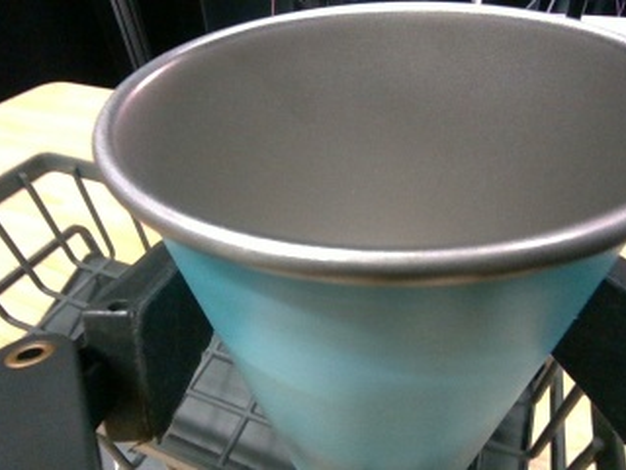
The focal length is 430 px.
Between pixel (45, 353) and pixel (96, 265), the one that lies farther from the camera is pixel (96, 265).
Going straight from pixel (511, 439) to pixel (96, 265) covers 218 mm.
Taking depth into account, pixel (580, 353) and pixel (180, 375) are 76 mm apart.
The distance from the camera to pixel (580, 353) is 78 mm.
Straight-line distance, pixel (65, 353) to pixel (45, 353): 3 mm.
